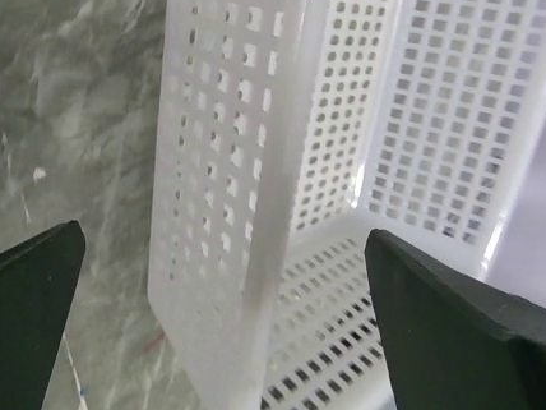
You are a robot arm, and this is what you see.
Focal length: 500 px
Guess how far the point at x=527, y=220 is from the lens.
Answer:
About 752 mm.
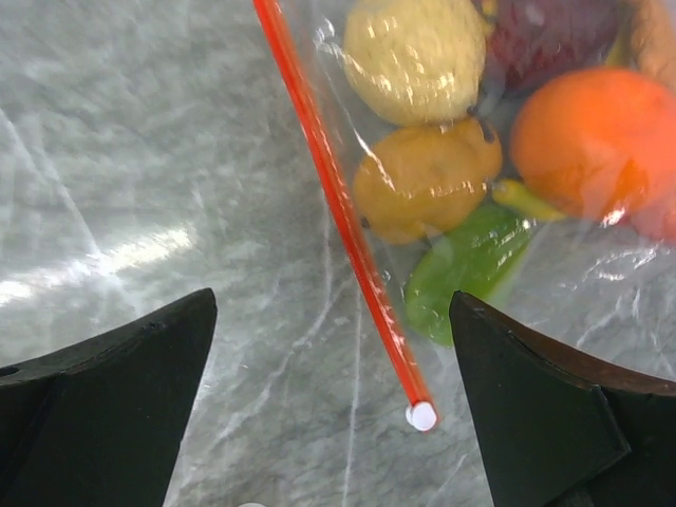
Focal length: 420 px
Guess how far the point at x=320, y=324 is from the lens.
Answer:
About 264 mm.
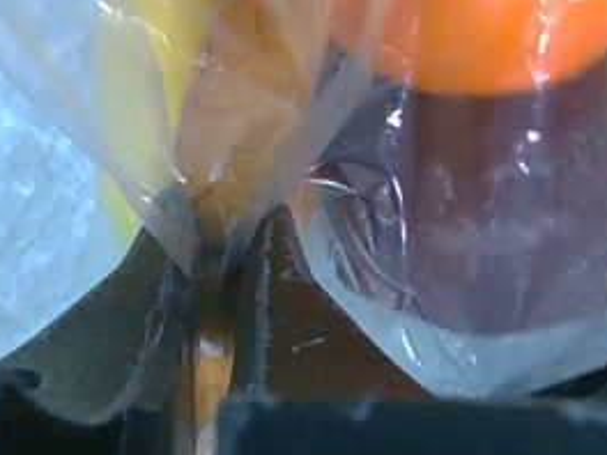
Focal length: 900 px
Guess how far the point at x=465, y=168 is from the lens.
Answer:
About 257 mm.
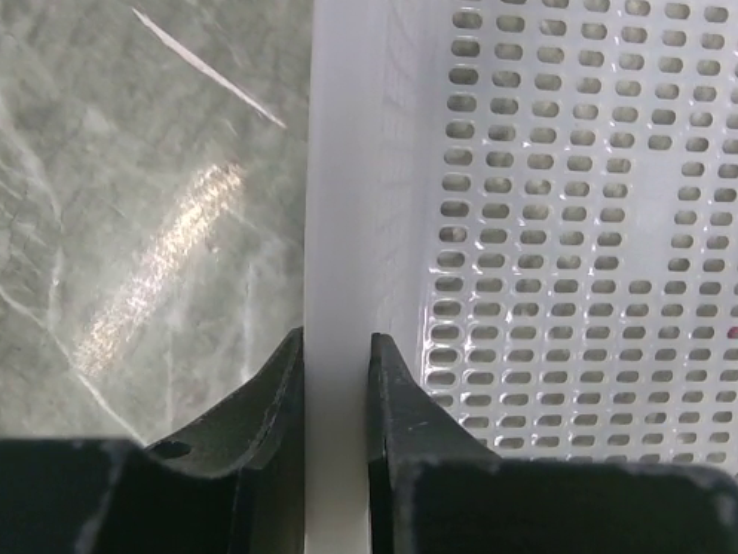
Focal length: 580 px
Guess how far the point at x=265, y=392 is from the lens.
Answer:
About 100 mm.
